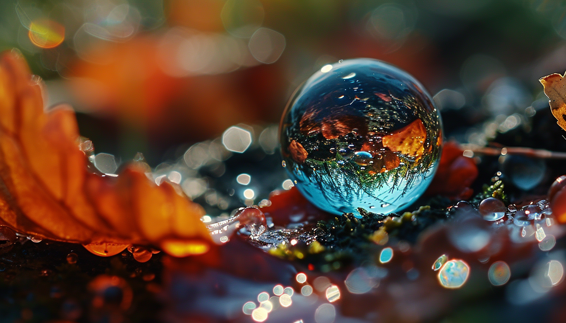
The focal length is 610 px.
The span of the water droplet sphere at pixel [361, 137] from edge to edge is 1.8 centimeters.
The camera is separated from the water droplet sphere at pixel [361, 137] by 6.7 centimeters.
